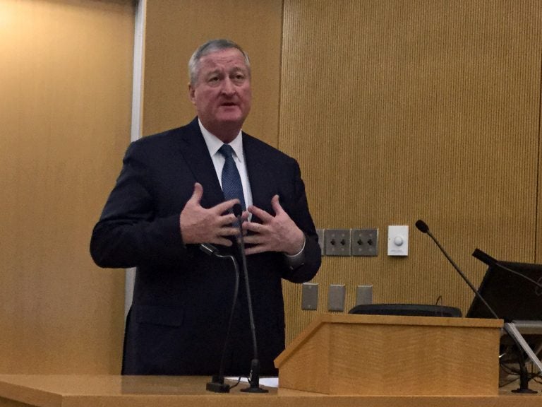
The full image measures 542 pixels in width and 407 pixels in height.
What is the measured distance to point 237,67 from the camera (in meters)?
2.89

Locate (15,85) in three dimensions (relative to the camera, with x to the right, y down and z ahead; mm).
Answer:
(-1204, -555, 4316)

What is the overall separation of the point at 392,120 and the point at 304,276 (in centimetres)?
166

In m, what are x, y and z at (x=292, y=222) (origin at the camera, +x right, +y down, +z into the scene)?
(0.06, 0.05, 2.56)

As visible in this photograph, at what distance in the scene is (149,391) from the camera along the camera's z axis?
5.57 ft

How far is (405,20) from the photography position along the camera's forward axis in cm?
423

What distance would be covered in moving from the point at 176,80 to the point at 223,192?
1813mm

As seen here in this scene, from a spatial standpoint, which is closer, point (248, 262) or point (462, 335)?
point (462, 335)

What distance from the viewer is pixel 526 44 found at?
147 inches

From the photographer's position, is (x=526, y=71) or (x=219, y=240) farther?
(x=526, y=71)

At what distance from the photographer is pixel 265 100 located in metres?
4.69

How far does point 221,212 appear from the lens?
2346 millimetres

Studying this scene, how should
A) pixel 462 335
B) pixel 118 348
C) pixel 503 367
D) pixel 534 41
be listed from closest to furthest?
pixel 462 335, pixel 503 367, pixel 534 41, pixel 118 348

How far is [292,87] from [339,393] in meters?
2.99

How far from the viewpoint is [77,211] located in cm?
439

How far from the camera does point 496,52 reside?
3.84 meters

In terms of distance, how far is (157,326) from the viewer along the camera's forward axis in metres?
2.58

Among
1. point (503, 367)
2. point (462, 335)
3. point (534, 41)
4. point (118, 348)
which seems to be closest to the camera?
point (462, 335)

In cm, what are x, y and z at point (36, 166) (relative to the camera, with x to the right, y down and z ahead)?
(-111, -18, 432)

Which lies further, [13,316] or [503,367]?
[13,316]

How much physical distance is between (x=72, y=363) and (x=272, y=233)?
2.16 meters

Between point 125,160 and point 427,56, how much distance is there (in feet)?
6.10

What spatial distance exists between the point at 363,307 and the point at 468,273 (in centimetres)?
158
